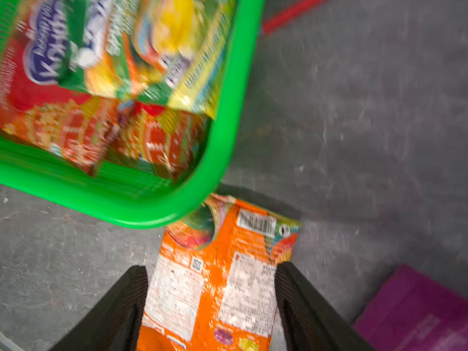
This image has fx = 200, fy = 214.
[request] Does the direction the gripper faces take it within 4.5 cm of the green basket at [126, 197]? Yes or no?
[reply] no
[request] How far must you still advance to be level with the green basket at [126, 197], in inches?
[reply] 2.6 in
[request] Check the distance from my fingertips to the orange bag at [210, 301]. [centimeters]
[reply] 11.5 cm
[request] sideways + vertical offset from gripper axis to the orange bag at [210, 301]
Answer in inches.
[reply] 0.1 in to the left and 4.0 in down
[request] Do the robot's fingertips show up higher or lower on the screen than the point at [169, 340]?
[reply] higher
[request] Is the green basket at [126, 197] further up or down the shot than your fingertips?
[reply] up
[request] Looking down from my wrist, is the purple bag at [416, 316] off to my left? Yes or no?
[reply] no
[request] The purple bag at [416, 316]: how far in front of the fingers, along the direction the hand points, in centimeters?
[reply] 1.6 cm
